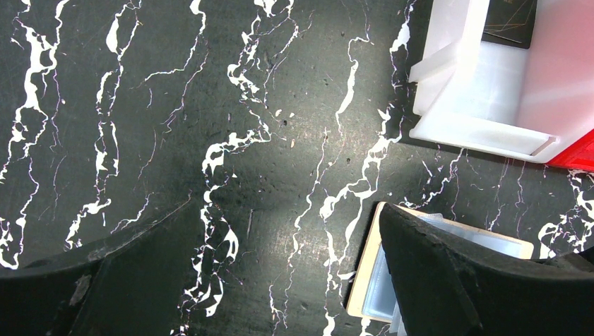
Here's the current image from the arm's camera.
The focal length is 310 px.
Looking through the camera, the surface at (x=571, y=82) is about 23.9cm away.
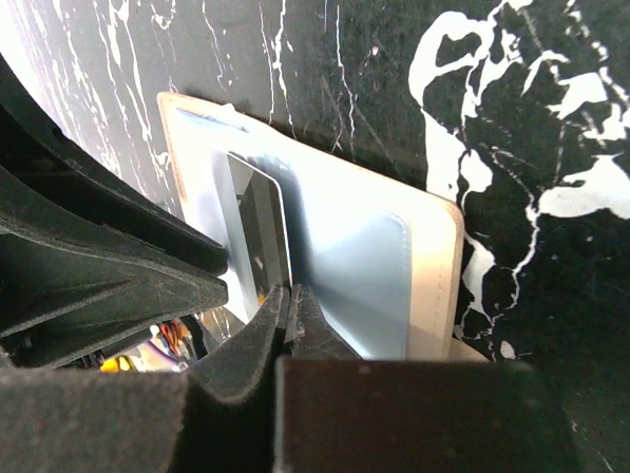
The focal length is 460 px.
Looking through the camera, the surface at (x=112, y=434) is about 3.1cm away.
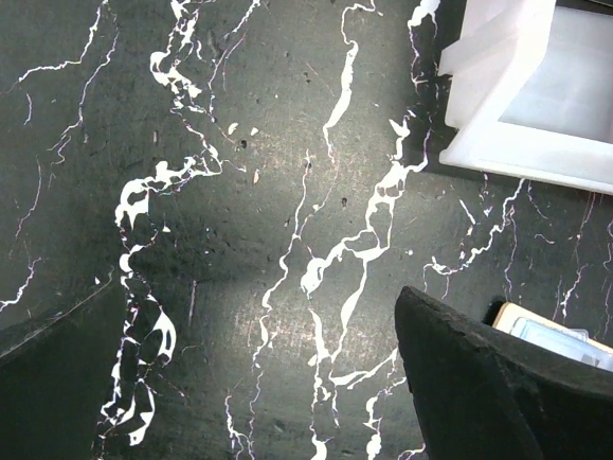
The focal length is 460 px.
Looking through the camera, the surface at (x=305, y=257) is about 25.8cm away.
